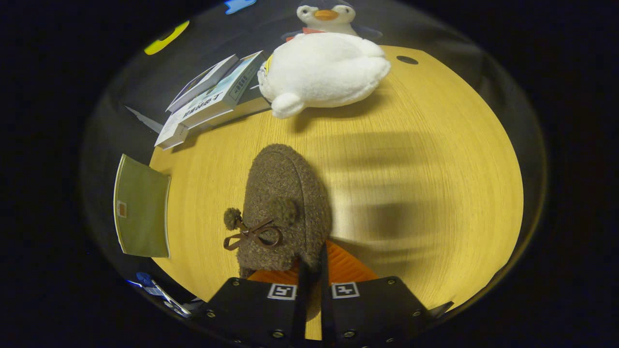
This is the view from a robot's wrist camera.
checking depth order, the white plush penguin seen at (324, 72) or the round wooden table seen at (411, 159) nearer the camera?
the white plush penguin

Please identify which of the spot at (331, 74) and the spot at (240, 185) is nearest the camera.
the spot at (331, 74)

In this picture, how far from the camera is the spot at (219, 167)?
~25.2 cm

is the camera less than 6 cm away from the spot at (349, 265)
no

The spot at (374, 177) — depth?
~18.1 cm

